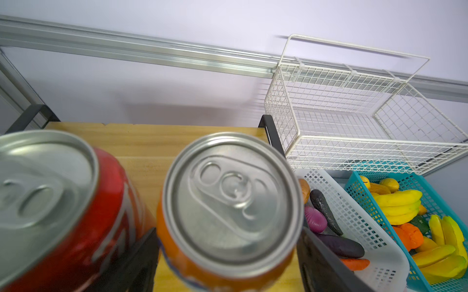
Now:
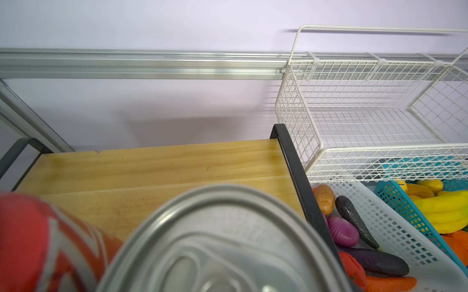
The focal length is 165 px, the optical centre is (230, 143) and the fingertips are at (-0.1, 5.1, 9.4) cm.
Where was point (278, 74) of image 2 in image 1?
[269, 74]
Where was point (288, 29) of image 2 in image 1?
[281, 35]
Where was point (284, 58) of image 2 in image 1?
[275, 60]
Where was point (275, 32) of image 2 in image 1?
[269, 37]
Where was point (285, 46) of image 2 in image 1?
[276, 50]
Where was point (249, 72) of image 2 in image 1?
[245, 69]
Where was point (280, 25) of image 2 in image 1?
[274, 31]
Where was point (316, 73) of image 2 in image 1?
[301, 76]
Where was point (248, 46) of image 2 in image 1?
[245, 46]
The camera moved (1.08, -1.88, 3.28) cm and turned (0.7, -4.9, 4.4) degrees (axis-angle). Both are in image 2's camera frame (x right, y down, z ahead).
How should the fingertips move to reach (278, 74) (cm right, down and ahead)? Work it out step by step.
In image 1: (269, 74)
Lens distortion: small
Corrected for the turn = (269, 74) rotated by (-0.7, 4.9, -4.4) degrees = (278, 71)
Disparity in y = 71 - 74 = -3 px, too small to triangulate
Depth by eye ~ 26.2 cm
Right of the camera ~ 7.7 cm
Down from the camera ~ -10.3 cm
From the fingertips = (right, down, depth) - fingertips = (7.7, -10.3, 26.2) - (-0.1, 5.1, 9.4) = (7.8, -15.4, 16.8) cm
Is that point where the fingertips would close? no
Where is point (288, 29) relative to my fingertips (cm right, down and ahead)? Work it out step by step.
In image 1: (281, 35)
Lens distortion: small
Corrected for the turn = (281, 35) rotated by (-0.7, 4.9, -4.4) degrees = (288, 31)
Disparity in y = 31 - 29 = 2 px, too small to triangulate
Depth by eye ~ 23.2 cm
Right of the camera ~ 8.3 cm
Down from the camera ~ -15.1 cm
From the fingertips = (right, down, depth) - fingertips = (8.3, -15.1, 23.2) - (-0.1, 5.1, 9.4) = (8.4, -20.2, 13.8) cm
Is that point where the fingertips would close? no
